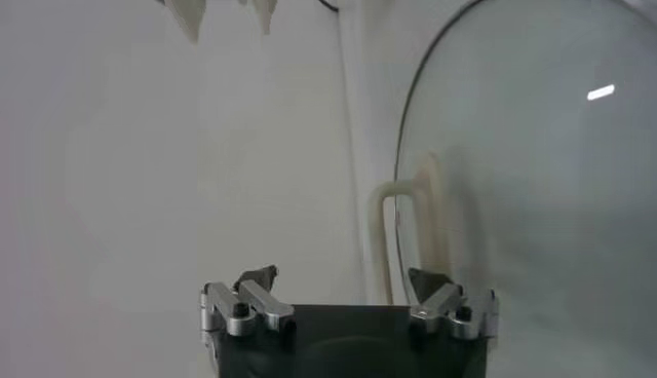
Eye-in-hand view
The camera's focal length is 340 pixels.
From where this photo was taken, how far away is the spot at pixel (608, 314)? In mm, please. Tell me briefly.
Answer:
Roughly 137 mm from the viewpoint.
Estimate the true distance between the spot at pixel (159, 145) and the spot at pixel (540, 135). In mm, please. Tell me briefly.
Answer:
Just about 542 mm.
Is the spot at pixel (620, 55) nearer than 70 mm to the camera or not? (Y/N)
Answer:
N
